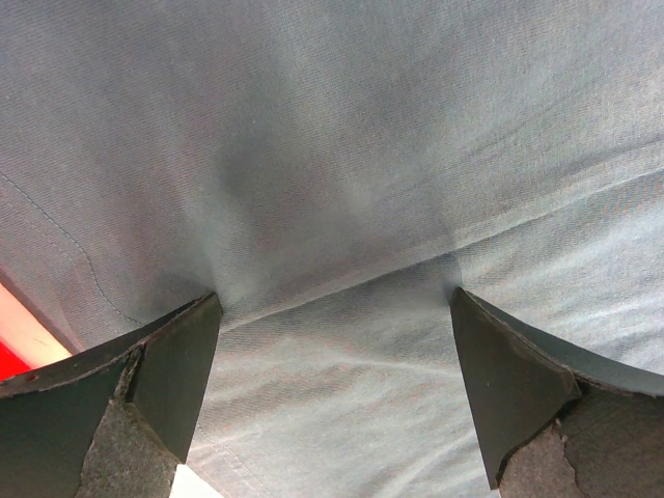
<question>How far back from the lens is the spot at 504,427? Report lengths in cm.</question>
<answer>About 10.2 centimetres</answer>
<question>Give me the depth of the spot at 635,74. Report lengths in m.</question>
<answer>About 0.114 metres</answer>
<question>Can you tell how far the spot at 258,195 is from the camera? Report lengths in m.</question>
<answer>About 0.134 metres</answer>
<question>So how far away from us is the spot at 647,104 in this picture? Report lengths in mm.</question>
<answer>About 118 millimetres</answer>
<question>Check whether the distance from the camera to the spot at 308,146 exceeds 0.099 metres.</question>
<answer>Yes</answer>
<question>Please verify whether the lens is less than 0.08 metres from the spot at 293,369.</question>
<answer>No</answer>
